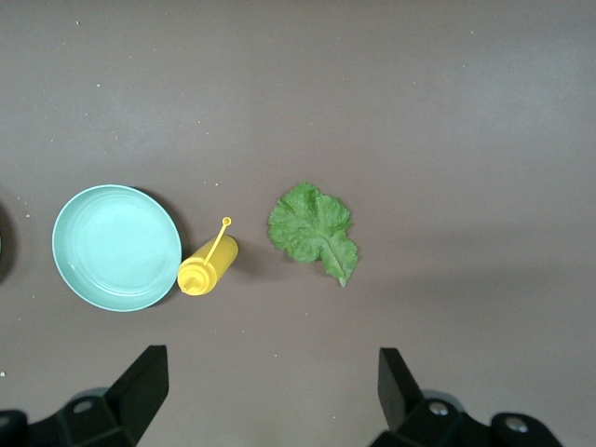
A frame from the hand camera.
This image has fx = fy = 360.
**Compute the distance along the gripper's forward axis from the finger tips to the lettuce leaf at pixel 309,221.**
Roughly 384 millimetres

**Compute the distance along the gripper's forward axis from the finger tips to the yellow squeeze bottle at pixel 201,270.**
Roughly 249 millimetres

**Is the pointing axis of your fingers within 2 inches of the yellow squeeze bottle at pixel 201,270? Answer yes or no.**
No

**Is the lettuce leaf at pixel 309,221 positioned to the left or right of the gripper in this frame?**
Right

